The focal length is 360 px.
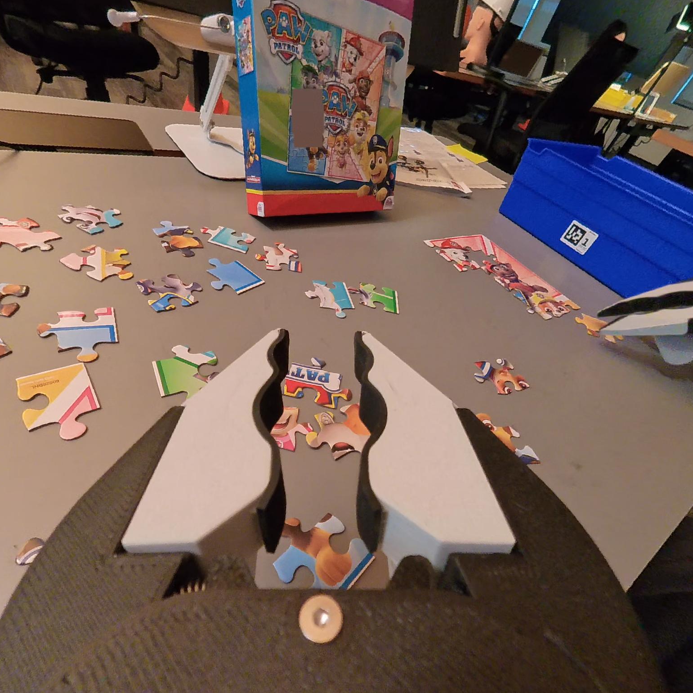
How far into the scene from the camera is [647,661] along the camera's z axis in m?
0.050

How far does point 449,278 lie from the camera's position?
1.380 feet

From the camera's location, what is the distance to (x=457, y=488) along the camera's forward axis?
73mm

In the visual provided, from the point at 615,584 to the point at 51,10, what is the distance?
239.4cm

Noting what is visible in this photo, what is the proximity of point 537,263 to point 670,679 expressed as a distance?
1.452ft

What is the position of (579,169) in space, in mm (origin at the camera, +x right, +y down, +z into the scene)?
(302, -227, 511)

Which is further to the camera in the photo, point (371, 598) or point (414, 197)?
point (414, 197)

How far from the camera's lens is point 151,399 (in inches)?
8.31

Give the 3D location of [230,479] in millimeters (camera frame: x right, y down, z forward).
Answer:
(-24, 28, 72)

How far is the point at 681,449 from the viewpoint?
12.33 inches

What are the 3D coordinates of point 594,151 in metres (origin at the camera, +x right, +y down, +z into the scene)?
(0.413, -0.323, 0.661)

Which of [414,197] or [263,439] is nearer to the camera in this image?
[263,439]

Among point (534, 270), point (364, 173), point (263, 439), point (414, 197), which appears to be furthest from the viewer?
point (414, 197)

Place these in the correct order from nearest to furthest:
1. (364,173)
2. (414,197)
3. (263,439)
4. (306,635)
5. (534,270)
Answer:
(306,635) < (263,439) < (364,173) < (534,270) < (414,197)

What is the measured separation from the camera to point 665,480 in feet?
0.924

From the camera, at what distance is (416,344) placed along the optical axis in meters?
0.319

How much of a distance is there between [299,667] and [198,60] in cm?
220.7

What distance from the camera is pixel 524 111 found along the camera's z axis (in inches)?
106.75

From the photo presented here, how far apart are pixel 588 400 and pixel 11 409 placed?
1.372 ft

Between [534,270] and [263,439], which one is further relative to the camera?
[534,270]

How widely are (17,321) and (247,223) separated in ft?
0.742

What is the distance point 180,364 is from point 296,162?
251mm

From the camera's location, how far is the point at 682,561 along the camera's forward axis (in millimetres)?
280
